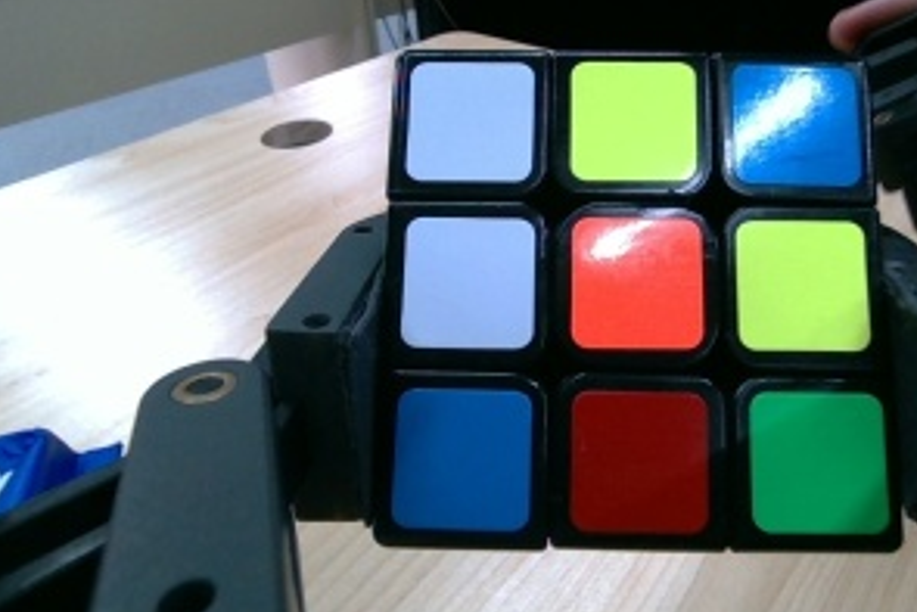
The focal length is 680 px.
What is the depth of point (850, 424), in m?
0.080
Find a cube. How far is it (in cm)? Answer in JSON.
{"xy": [635, 302], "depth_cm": 8.3}
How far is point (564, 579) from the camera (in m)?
0.201
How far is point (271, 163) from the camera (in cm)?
43.9
